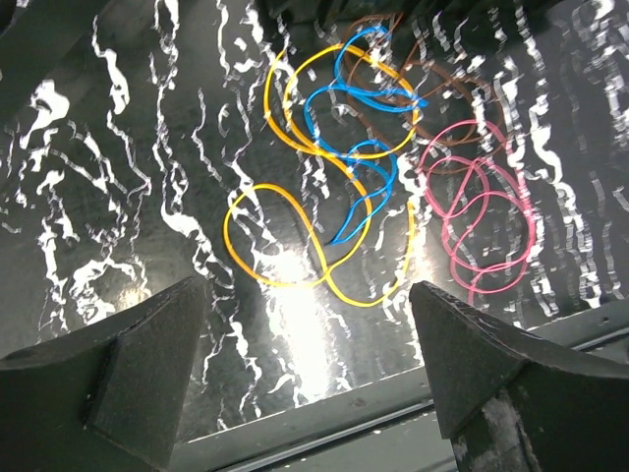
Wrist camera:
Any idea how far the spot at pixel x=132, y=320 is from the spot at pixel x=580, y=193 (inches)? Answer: 19.0 inches
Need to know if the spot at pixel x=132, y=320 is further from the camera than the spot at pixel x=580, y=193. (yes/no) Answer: No
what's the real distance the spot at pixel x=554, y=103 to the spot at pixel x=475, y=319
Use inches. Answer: 17.1 inches
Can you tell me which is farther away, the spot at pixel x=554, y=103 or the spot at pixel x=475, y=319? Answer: The spot at pixel x=554, y=103
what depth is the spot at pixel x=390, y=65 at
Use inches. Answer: 14.9 inches
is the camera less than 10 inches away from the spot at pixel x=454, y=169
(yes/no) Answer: No
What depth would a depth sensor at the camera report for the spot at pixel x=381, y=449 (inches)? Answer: 13.5 inches
